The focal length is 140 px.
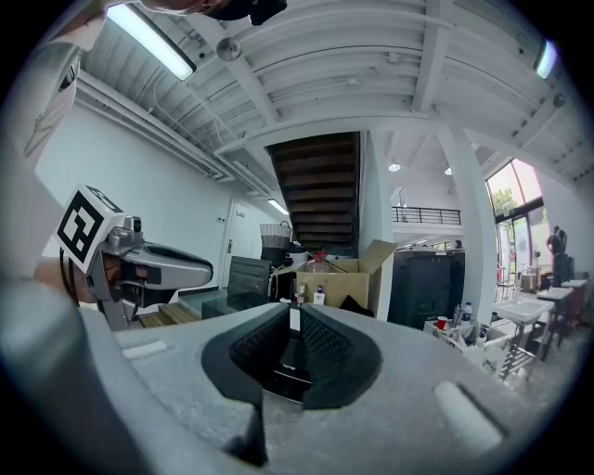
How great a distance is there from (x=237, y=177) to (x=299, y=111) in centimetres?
170.0

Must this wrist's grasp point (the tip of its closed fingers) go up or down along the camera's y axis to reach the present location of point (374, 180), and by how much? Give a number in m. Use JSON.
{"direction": "up", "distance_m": 0.627}

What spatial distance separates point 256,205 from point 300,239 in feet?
5.338

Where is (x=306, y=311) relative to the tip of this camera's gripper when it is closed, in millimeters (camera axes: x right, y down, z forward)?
(15, 4, -13)

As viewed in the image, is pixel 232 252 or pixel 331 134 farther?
pixel 232 252

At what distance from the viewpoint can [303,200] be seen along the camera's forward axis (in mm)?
2530

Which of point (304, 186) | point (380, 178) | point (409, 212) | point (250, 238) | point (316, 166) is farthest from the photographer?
point (409, 212)

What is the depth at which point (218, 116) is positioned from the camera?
1361 mm

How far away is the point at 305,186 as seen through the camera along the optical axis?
7.479 ft

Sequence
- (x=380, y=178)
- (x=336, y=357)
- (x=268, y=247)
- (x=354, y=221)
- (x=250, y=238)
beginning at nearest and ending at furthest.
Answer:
(x=336, y=357) → (x=380, y=178) → (x=268, y=247) → (x=354, y=221) → (x=250, y=238)

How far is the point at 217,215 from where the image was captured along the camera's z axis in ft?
8.677

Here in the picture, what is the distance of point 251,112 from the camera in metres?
1.409

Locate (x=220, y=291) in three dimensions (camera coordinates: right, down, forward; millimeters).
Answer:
(-1602, 1240, 2637)

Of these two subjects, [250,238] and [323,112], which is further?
[250,238]

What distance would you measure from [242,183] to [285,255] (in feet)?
7.976

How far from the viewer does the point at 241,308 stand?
773 mm

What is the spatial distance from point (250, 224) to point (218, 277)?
1.558m

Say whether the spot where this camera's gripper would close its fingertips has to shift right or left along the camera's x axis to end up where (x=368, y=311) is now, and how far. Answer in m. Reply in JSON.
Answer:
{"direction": "right", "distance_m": 0.480}

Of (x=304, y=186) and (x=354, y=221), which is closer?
(x=304, y=186)

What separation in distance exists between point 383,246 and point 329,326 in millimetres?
1117

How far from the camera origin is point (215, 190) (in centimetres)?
255.8

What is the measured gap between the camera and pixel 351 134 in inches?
61.27

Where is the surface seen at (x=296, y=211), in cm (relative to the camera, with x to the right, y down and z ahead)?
(0.5, -41.9, 273.6)

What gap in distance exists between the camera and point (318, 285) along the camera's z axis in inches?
38.23

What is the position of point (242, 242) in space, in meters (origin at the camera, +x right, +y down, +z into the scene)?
(-1.337, 0.234, 3.377)

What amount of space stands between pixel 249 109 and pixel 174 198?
173.1 cm

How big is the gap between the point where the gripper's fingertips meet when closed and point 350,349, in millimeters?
63
